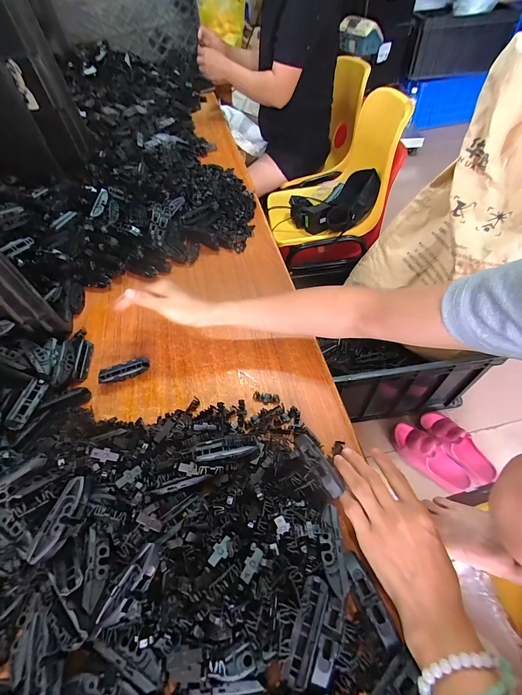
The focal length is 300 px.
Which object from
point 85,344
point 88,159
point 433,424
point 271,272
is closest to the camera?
point 85,344

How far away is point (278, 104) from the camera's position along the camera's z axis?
3.300 ft

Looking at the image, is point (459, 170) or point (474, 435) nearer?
point (459, 170)

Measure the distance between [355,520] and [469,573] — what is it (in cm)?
32.1

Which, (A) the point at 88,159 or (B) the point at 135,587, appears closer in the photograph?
(B) the point at 135,587

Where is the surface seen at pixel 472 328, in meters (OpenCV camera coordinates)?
(0.179, -0.016, 0.250)

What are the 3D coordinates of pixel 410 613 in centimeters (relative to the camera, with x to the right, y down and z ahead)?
(12.2, 21.9, 24.2)

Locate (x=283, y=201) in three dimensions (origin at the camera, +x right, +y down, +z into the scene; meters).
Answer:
(0.083, -0.535, 1.081)

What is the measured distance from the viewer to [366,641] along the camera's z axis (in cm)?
24.6

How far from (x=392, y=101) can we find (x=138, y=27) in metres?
1.14

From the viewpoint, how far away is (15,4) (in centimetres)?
64.3

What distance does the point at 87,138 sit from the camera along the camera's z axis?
2.669ft

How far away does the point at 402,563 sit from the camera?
0.839 feet

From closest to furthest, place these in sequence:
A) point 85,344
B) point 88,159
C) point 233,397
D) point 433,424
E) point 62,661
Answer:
point 62,661, point 233,397, point 85,344, point 88,159, point 433,424

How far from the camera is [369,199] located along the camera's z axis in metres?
0.91

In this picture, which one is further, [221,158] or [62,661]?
[221,158]

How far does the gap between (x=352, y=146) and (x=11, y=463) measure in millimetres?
1143

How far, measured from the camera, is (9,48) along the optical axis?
694mm

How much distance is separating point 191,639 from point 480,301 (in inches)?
13.89

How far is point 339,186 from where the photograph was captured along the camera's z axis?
3.312 ft

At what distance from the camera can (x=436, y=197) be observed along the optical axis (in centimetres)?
75.9

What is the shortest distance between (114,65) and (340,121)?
34.14 inches

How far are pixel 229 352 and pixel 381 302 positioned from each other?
222 millimetres
